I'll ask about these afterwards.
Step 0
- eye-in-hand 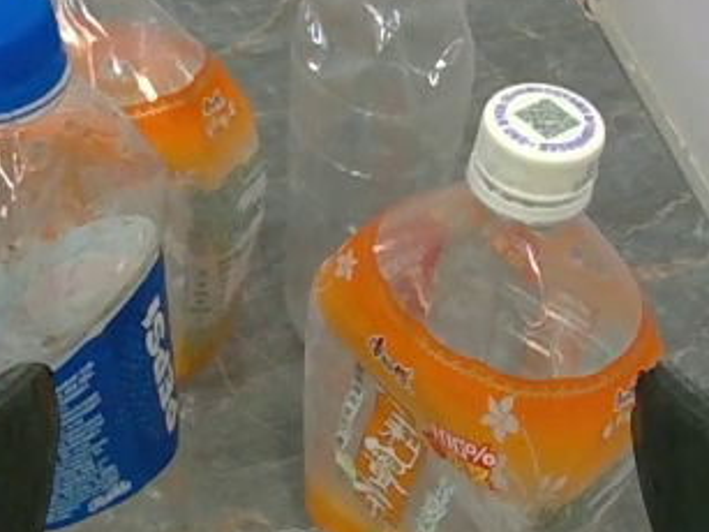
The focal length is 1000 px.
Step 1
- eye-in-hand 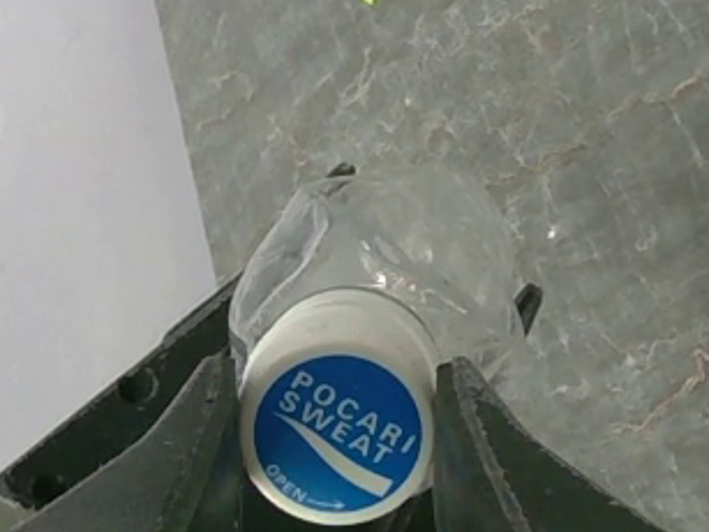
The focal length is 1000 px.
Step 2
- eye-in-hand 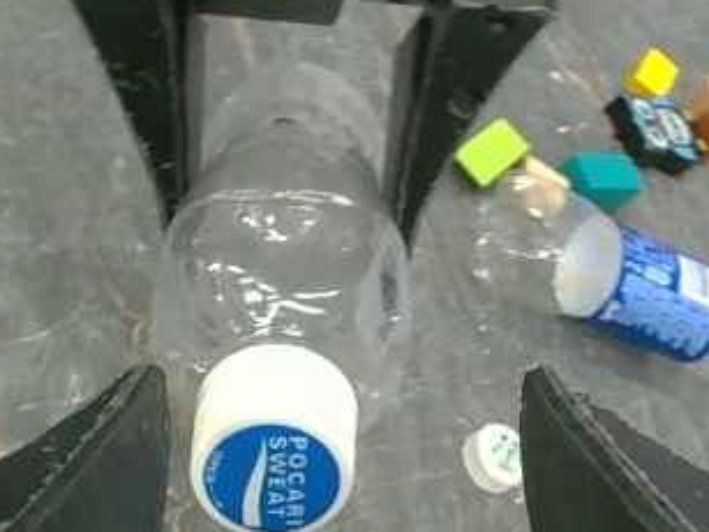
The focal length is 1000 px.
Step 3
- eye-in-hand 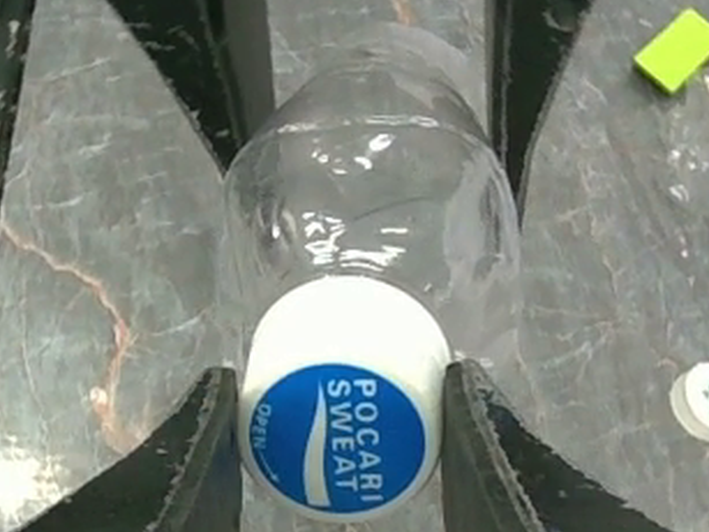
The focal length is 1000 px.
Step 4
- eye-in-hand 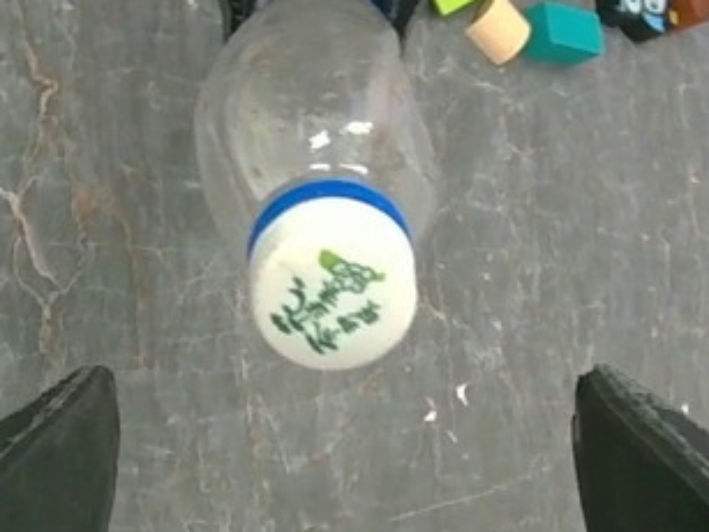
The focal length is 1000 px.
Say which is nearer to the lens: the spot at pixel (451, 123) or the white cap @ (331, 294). the white cap @ (331, 294)
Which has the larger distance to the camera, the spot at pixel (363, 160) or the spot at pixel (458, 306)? the spot at pixel (458, 306)
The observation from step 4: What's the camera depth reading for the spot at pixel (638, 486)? about 11.4 cm
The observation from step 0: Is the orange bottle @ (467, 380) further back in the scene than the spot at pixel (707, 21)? nope
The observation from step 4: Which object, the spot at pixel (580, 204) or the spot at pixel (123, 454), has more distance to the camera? the spot at pixel (580, 204)
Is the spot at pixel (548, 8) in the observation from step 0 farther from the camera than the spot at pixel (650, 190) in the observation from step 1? yep
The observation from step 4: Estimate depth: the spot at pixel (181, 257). about 40.5 cm
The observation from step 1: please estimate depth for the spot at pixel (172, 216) about 79.5 cm
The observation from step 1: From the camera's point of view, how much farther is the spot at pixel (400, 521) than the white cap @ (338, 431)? about 9.0 cm
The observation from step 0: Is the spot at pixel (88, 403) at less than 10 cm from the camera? nope
